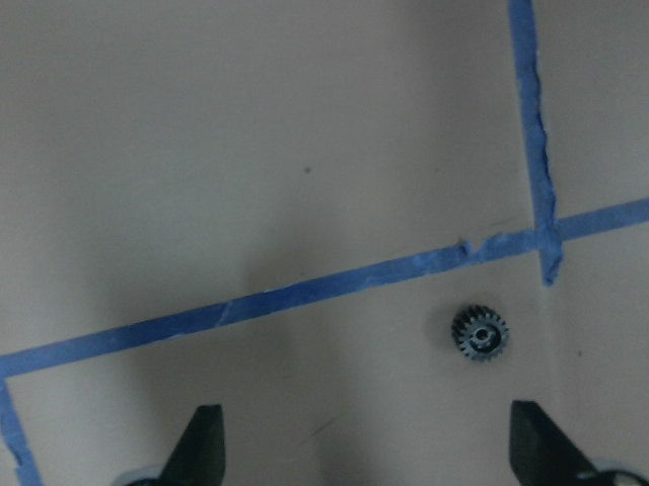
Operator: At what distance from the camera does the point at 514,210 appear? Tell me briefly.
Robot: Measured from the camera, the point at 514,210 is 195 mm away.
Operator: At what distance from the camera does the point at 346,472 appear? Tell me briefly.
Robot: Measured from the camera, the point at 346,472 is 214 mm away.
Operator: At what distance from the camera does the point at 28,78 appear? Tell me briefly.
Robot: Measured from the camera, the point at 28,78 is 178 mm away.
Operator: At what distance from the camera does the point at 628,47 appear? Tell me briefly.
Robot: Measured from the camera, the point at 628,47 is 185 mm away.
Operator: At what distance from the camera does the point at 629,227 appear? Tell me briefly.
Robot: Measured from the camera, the point at 629,227 is 198 mm away.
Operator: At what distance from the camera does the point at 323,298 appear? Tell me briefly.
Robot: Measured from the camera, the point at 323,298 is 199 mm away.
